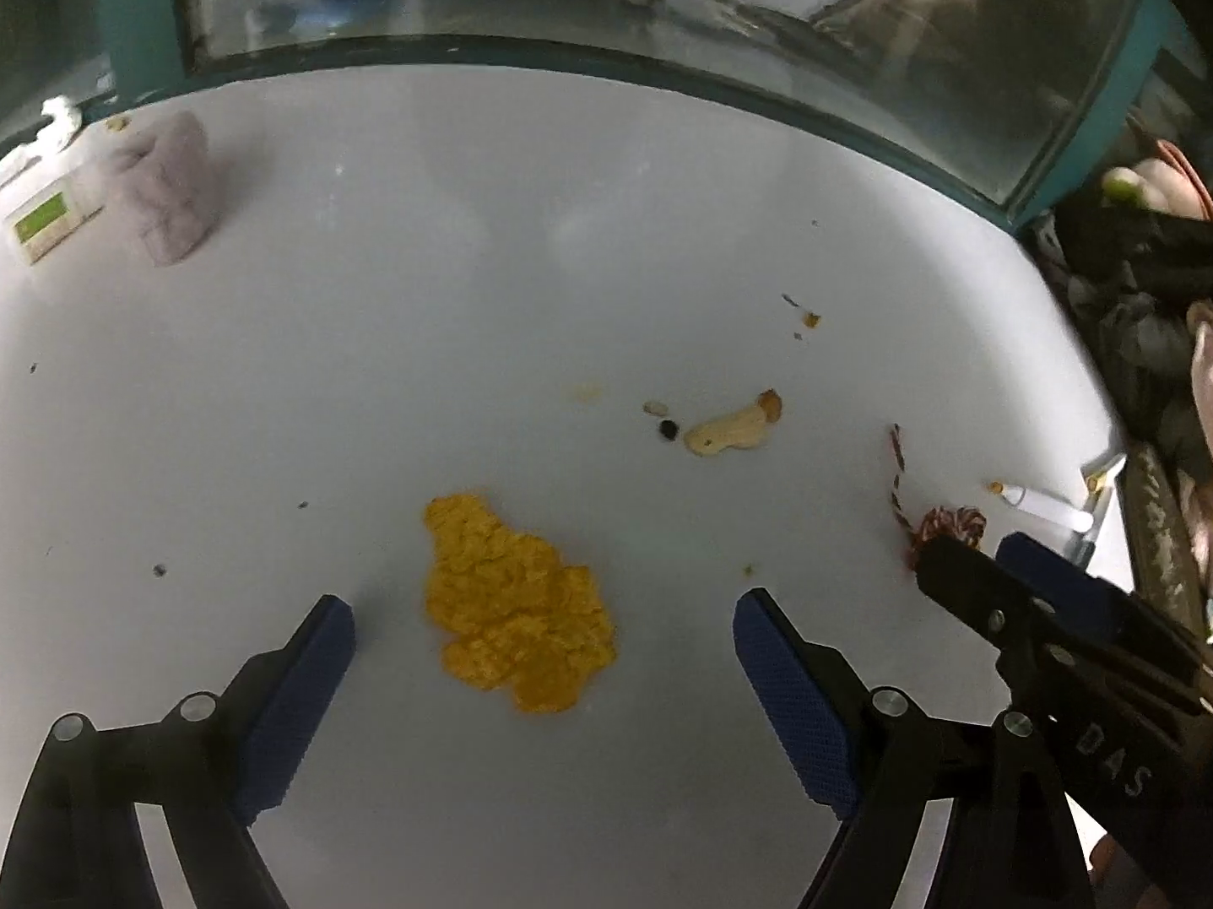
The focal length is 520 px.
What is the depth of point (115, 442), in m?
0.125
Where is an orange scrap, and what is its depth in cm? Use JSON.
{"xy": [530, 620], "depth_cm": 11.7}
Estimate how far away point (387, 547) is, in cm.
12.6
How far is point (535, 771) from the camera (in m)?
0.106
